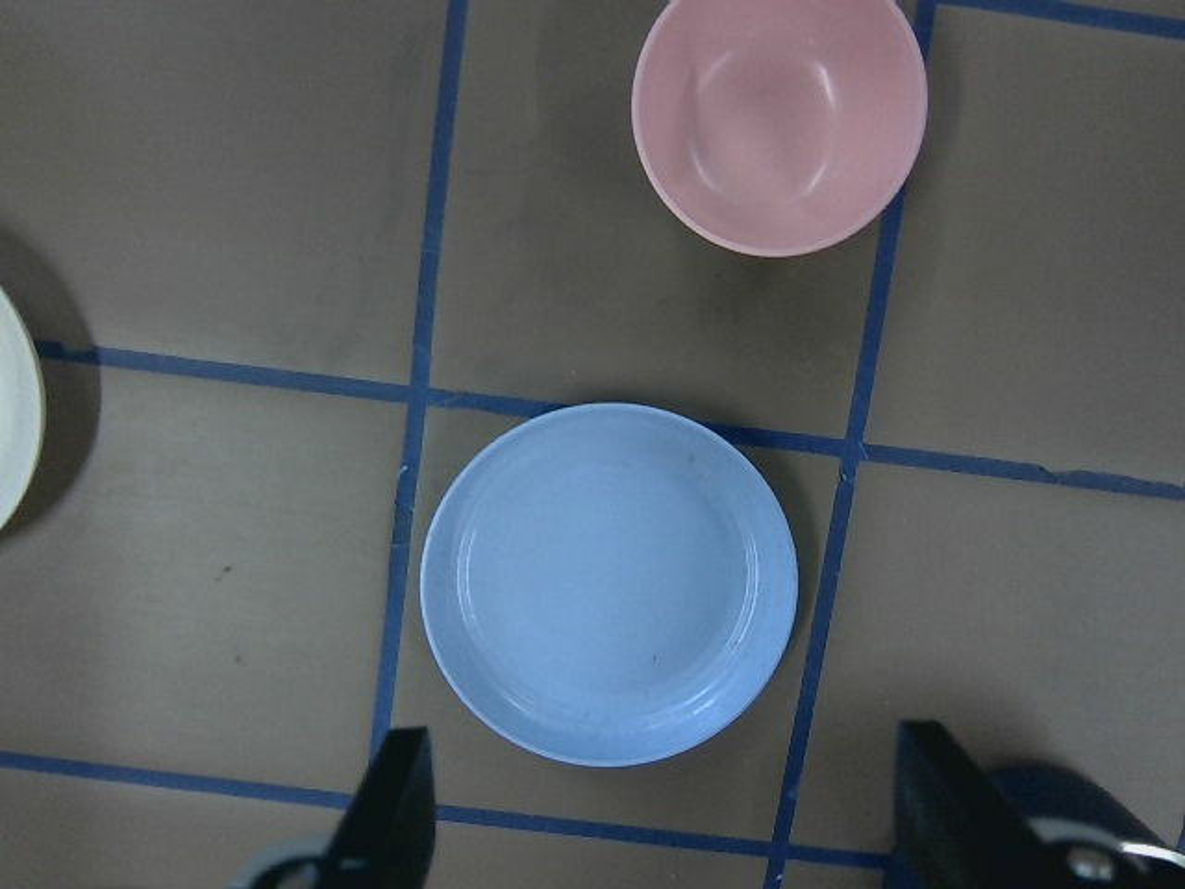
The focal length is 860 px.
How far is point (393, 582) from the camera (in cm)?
48.3
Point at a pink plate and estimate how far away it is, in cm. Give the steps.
Position in the image: (780, 110)
Opposite edges: (634, 127), (923, 127)
Span in pixels = 923 − 634 = 289 px
Physical span ≈ 13.3 cm
Distance from the camera = focal length × physical span / span in pixels = 860 × 13.3 / 289 = 39.6 cm
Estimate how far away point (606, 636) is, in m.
0.48
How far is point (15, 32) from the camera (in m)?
0.44
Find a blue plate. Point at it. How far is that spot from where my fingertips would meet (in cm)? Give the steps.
Where the fingertips would meet: at (659, 754), depth ≈ 16.0 cm
Blue plate: at (611, 569), depth ≈ 47.9 cm
Ahead = object depth − fingertip depth = 47.9 − 16.0 = 31.9 cm
Right of the fingertips ≈ -0.3 cm
Down from the fingertips ≈ 1.2 cm
Distance = √(ahead² + right² + down²) = √(31.9² + (-0.3)² + 1.2²) = 31.9 cm
